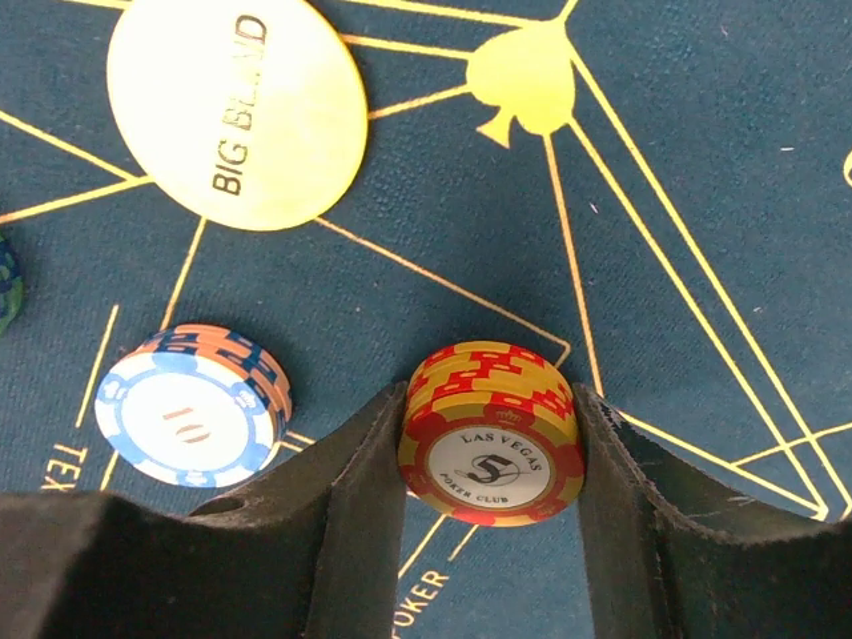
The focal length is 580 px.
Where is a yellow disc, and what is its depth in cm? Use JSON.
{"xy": [233, 76], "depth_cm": 10.7}
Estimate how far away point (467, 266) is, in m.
0.132
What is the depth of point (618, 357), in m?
0.145
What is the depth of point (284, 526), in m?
0.060
